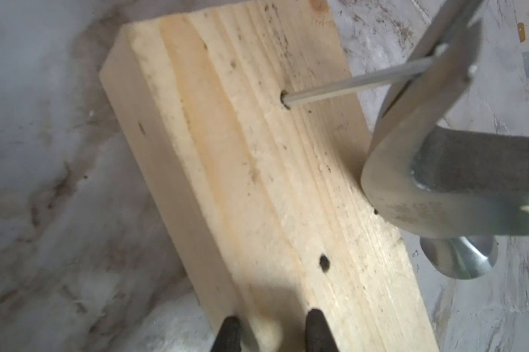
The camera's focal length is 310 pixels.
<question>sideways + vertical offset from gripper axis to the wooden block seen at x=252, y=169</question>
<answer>Left 0.2 centimeters, up 4.5 centimeters.</answer>
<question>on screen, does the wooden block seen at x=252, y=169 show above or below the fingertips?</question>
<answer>Above.</answer>
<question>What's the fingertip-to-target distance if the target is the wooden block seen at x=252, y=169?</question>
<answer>4.7 centimeters.</answer>
